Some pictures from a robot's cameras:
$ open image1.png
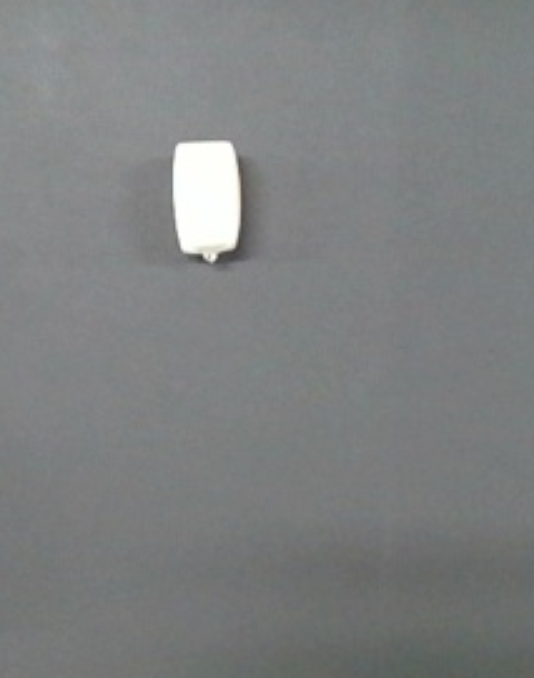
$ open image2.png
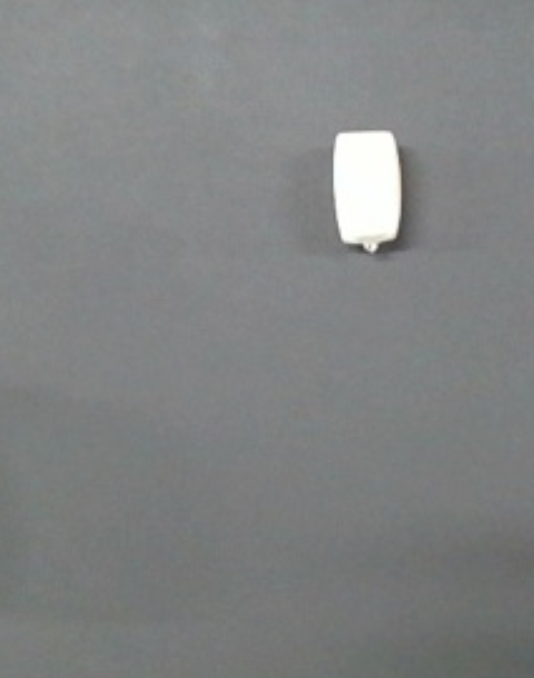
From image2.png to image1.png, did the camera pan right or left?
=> Right
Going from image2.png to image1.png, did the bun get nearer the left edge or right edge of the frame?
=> Left edge
